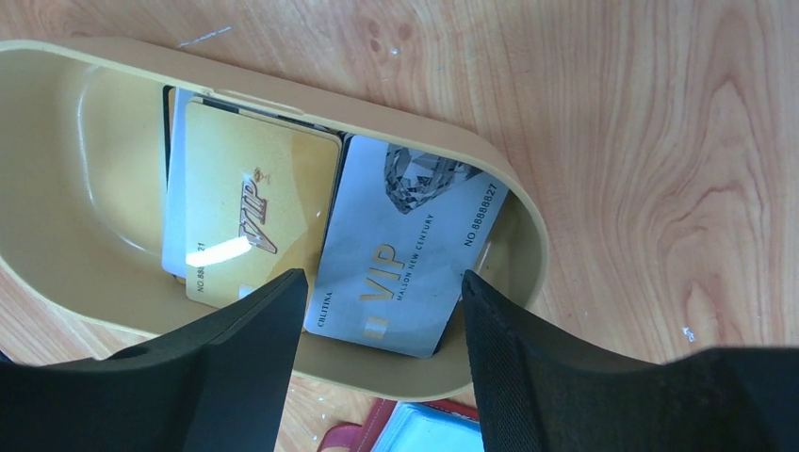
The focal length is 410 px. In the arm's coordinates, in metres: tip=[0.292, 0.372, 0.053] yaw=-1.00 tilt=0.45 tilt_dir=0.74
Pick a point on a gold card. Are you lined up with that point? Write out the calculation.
Gold card: pixel (262, 160)
Going straight down, the gripper lands at: (380, 273)
Offset right in the image ≈ -0.040 m
Offset up in the image ≈ 0.041 m
Image right, in the arm's axes = (cos(yaw), sin(yaw)) = (cos(-1.00), sin(-1.00)) = (0.540, -0.841)
Image up, in the arm's axes = (-sin(yaw), cos(yaw)) = (0.841, 0.540)
Move = offset right · image right + offset up · image up = -0.040 · (0.540, -0.841) + 0.041 · (0.841, 0.540) = (0.013, 0.056) m
New position = tip + move = (0.292, 0.372) + (0.013, 0.056) = (0.305, 0.428) m
Length of the move = √(0.013² + 0.056²) = 0.057 m
Lined up (within 0.02 m)? 0.057 ≥ 0.02, so no
